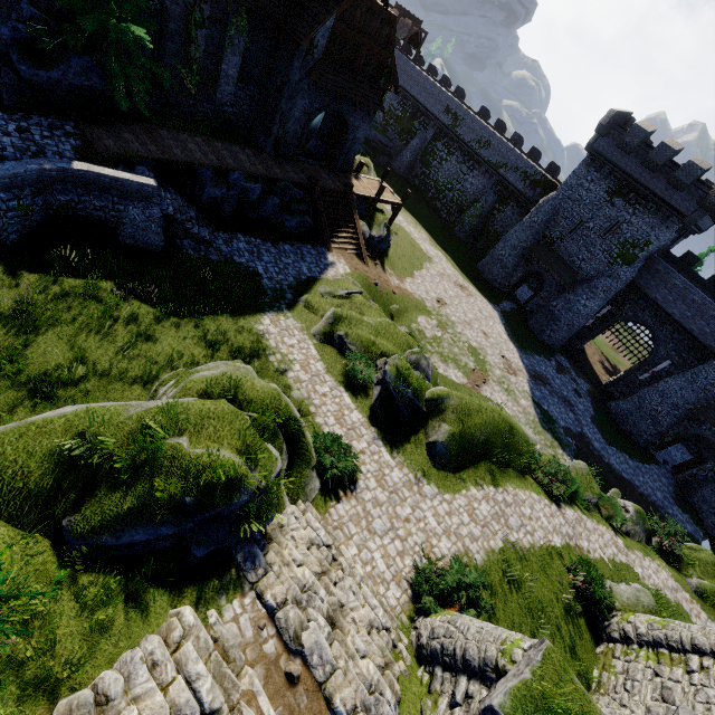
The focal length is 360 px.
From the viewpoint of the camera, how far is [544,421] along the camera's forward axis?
26.0 meters

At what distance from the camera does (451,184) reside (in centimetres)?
4491

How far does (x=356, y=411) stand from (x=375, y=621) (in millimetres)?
7209

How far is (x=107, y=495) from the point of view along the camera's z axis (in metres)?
6.22

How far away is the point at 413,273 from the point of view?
31094 millimetres

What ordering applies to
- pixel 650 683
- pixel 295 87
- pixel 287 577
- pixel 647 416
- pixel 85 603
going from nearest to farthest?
1. pixel 85 603
2. pixel 287 577
3. pixel 650 683
4. pixel 295 87
5. pixel 647 416

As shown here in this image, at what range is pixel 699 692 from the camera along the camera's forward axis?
9.87 meters

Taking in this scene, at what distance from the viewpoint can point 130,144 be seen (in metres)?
16.1

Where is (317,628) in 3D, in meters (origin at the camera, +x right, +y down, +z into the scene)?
(-0.83, 5.66, 7.46)

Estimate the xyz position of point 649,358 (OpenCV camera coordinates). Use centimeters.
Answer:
(2745, 5, 3359)

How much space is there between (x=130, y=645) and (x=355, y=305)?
53.3 ft

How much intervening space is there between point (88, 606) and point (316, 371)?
34.8ft

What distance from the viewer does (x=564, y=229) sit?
3416cm

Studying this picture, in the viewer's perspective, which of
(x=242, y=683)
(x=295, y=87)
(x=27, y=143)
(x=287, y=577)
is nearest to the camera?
(x=242, y=683)

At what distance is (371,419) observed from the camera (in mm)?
14773

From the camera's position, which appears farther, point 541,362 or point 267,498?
point 541,362

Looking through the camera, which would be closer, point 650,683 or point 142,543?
point 142,543

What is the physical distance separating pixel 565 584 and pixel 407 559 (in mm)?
7084

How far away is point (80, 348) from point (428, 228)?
3609 centimetres

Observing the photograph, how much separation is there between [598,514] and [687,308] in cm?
2343

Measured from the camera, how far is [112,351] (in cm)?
1193

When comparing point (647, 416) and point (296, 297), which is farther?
point (647, 416)

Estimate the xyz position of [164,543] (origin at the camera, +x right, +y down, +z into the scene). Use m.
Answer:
(-3.60, 3.47, 6.68)
